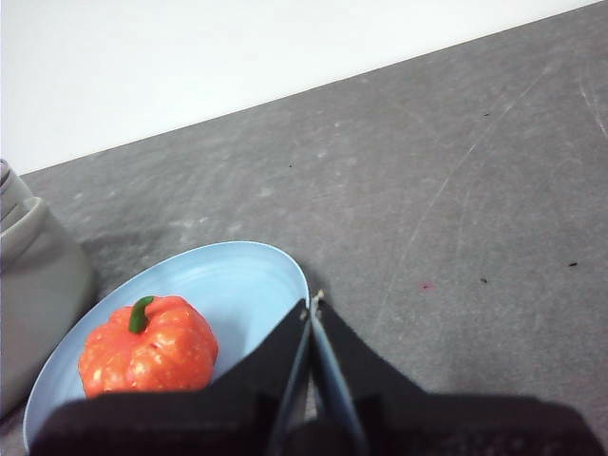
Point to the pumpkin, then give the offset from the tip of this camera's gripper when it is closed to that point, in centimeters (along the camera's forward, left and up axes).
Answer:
(147, 347), offset (11.0, 9.3, -4.2)

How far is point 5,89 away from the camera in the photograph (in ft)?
2.66

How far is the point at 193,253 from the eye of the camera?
379 mm

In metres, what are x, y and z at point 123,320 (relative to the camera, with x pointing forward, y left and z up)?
(0.269, 0.118, -0.059)

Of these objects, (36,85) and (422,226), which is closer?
(422,226)

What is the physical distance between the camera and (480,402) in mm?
56

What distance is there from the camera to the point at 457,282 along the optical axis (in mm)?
285

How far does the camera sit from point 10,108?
0.83 metres

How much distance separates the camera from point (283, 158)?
54.8cm

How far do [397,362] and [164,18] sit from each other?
69.0cm

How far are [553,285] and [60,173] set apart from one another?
0.86 meters

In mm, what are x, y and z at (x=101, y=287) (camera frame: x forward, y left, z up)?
(430, 210, -61)

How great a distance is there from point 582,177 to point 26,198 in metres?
0.43

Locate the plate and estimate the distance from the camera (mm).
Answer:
(237,285), 353 mm

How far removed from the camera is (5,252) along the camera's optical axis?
10.84 inches

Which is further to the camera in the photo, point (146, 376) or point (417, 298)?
point (417, 298)

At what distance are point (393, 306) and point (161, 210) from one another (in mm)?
357

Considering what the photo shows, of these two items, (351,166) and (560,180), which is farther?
(351,166)

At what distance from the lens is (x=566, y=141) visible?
14.72 inches
